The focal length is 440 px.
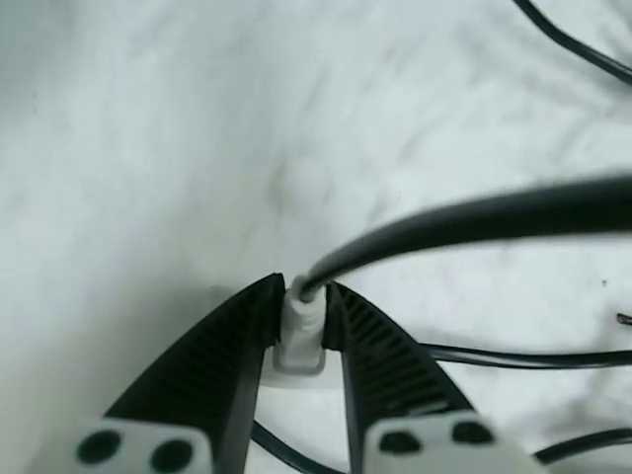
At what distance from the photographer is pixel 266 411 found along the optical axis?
0.525 ft

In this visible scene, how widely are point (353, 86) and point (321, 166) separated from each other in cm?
3.6

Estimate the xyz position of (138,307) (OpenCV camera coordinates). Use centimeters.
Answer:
(-6.8, 2.6, 16.3)

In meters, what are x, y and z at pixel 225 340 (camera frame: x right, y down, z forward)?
(-0.023, 0.024, 0.105)

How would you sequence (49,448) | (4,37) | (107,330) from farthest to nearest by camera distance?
(4,37), (107,330), (49,448)

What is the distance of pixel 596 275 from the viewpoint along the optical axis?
17.0 centimetres

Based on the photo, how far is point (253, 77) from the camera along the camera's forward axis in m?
0.177

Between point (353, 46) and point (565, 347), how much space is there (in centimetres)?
14.2

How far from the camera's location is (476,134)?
7.01 inches

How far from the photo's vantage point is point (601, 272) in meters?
0.170

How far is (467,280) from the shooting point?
0.170 m

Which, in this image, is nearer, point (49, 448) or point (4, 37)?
point (49, 448)

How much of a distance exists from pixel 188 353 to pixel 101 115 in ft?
0.398

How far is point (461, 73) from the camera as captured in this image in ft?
0.599

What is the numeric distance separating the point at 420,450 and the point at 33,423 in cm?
14.5

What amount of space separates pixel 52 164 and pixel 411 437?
0.545ft

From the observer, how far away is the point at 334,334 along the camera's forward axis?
0.404 feet

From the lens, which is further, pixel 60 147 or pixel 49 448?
pixel 60 147

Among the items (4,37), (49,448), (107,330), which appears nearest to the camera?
(49,448)

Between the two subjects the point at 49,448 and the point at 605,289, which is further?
the point at 605,289

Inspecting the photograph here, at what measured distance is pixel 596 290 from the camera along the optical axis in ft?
0.554

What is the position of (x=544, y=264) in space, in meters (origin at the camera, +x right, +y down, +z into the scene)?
(0.084, 0.010, 0.171)

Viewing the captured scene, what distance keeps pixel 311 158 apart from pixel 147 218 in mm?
67
